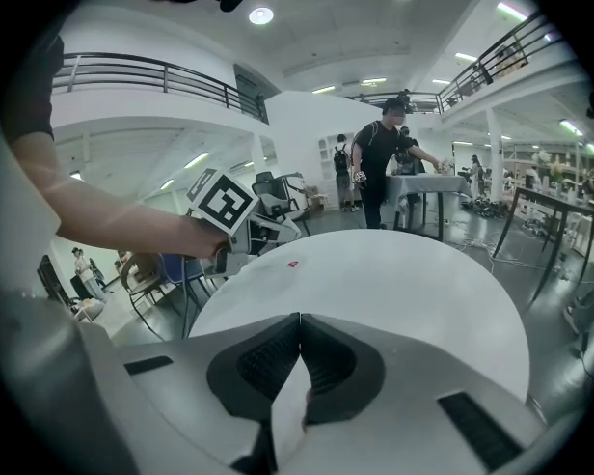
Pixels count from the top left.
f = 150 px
Compute the depth of the person @ 379,161 in camera coordinates. Report lengths in cm. (Use NOT_FOUND if it's out of view.) 144
Camera distance of the surface at 278,283 in cm? 29
Does the surface at 428,212 lie farther from the camera than the white round tabletop @ 403,283? (Y/N)
(Use NOT_FOUND if it's out of view.) Y
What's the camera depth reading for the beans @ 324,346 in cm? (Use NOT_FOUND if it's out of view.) NOT_FOUND
Please tell me the depth of the surface at 183,146 as seen from the camera. Report lengths in cm. 297
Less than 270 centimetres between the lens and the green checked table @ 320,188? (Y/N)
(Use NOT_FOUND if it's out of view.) NOT_FOUND
